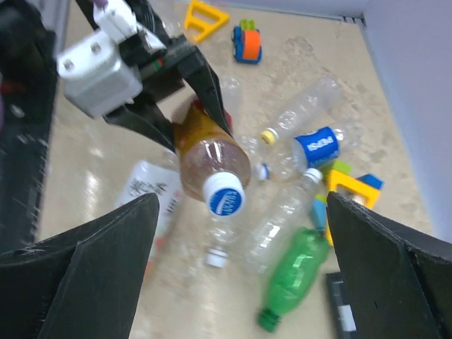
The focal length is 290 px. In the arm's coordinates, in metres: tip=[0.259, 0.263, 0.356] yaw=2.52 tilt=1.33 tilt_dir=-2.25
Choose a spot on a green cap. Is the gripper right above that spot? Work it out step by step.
Green cap: at (267, 320)
Going straight down, the gripper lands at: (192, 270)
Offset right in the picture ≈ 0.109 m
Offset up in the picture ≈ -0.068 m
Picture right, in the arm's axes = (cos(yaw), sin(yaw)) = (cos(2.52), sin(2.52)) = (-0.813, 0.582)
Picture up, in the arm's axes = (-sin(yaw), cos(yaw)) = (-0.582, -0.813)
Move = offset right × picture right + offset up × picture up = 0.109 × (-0.813, 0.582) + (-0.068) × (-0.582, -0.813) = (-0.049, 0.119) m
Target = tip + move = (0.259, 0.263) + (-0.049, 0.119) = (0.210, 0.382) m
Distance to move = √((-0.049)² + 0.119²) = 0.129 m
Lined up (within 0.02 m)? 0.129 ≥ 0.02, so no
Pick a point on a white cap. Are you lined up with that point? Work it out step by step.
White cap: at (222, 190)
Going straight down, the gripper lands at: (192, 270)
Offset right in the picture ≈ -0.001 m
Offset up in the picture ≈ 0.026 m
Picture right, in the arm's axes = (cos(yaw), sin(yaw)) = (cos(2.52), sin(2.52)) = (-0.813, 0.582)
Picture up, in the arm's axes = (-sin(yaw), cos(yaw)) = (-0.582, -0.813)
Move = offset right × picture right + offset up × picture up = -0.001 × (-0.813, 0.582) + 0.026 × (-0.582, -0.813) = (-0.014, -0.022) m
Target = tip + move = (0.259, 0.263) + (-0.014, -0.022) = (0.245, 0.241) m
Distance to move = √((-0.014)² + (-0.022)²) = 0.026 m
Lined up (within 0.02 m)? 0.026 ≥ 0.02, so no
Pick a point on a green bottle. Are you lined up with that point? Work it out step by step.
Green bottle: at (294, 276)
Going straight down, the gripper lands at: (192, 270)
Offset right in the picture ≈ 0.145 m
Offset up in the picture ≈ -0.009 m
Picture right, in the arm's axes = (cos(yaw), sin(yaw)) = (cos(2.52), sin(2.52)) = (-0.813, 0.582)
Picture up, in the arm's axes = (-sin(yaw), cos(yaw)) = (-0.582, -0.813)
Move = offset right × picture right + offset up × picture up = 0.145 × (-0.813, 0.582) + (-0.009) × (-0.582, -0.813) = (-0.113, 0.092) m
Target = tip + move = (0.259, 0.263) + (-0.113, 0.092) = (0.146, 0.355) m
Distance to move = √((-0.113)² + 0.092²) = 0.146 m
Lined up (within 0.02 m)? 0.146 ≥ 0.02, so no
